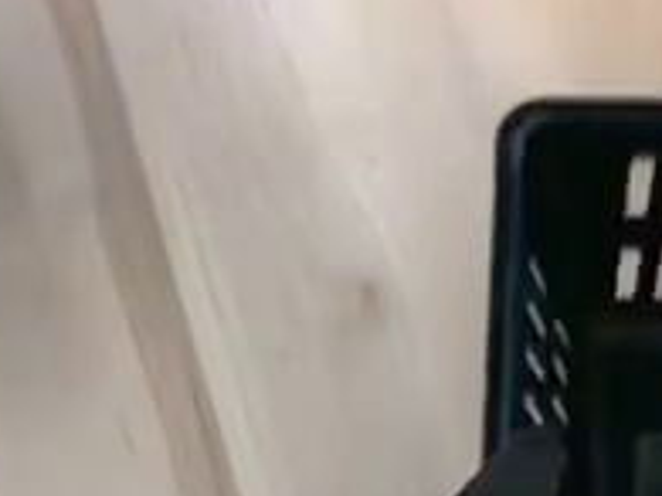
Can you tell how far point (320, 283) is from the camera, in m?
About 0.245 meters
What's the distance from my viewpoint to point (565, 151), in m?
About 0.175 meters
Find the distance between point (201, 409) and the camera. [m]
About 0.237 meters
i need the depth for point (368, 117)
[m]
About 0.260 meters
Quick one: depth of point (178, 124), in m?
About 0.267 meters
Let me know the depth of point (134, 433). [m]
About 0.238 meters
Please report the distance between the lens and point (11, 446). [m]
About 0.244 meters
